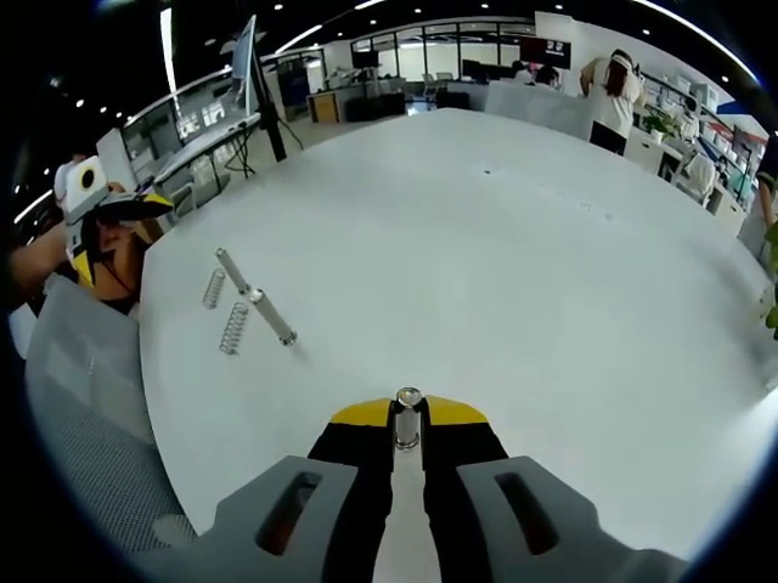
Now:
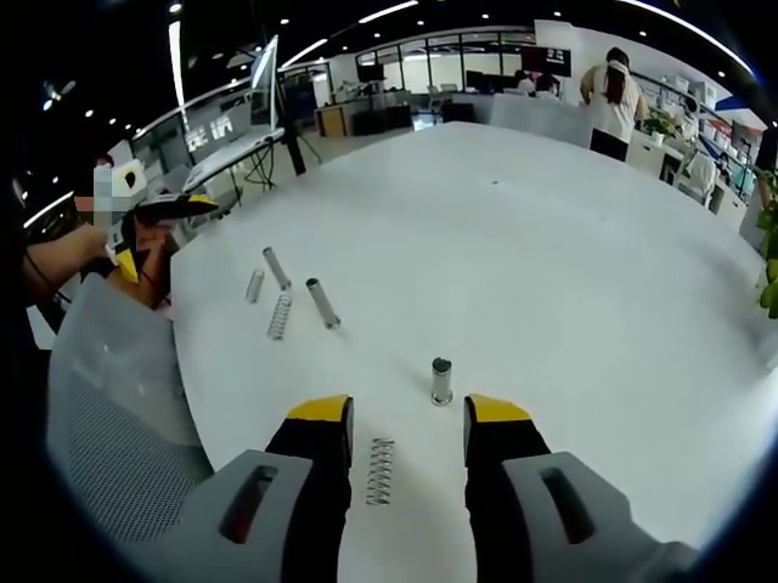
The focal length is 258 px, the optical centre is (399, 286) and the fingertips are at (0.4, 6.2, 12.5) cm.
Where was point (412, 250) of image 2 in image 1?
[390, 249]
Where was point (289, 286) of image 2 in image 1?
[248, 290]
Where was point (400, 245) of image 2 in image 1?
[376, 243]
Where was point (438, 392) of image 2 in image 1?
[401, 435]
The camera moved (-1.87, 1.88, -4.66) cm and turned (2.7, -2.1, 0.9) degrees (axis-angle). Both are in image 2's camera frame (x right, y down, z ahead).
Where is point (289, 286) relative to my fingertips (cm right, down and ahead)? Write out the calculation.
Match in image 1: (248, 290)
Lens distortion: too large to triangulate
Estimated depth ≈ 30.1 cm
Right of the camera ≈ -13.6 cm
Down from the camera ≈ 0.0 cm
From the fingertips = (right, down, depth) - fingertips = (-13.6, 0.0, 30.1) - (0.4, 6.2, 12.5) = (-14.0, -6.2, 17.6) cm
If I closed now, would that point be between the fingertips? no
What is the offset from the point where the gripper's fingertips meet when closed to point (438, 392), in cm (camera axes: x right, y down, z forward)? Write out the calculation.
Match in image 1: (401, 435)
Lens distortion: too large to triangulate
Estimated depth ≈ 16.9 cm
Right of the camera ≈ 2.7 cm
Down from the camera ≈ 7.5 cm
From the fingertips = (right, down, depth) - fingertips = (2.7, 7.5, 16.9) - (0.4, 6.2, 12.5) = (2.3, 1.3, 4.4) cm
If I closed now, would that point be between the fingertips? no
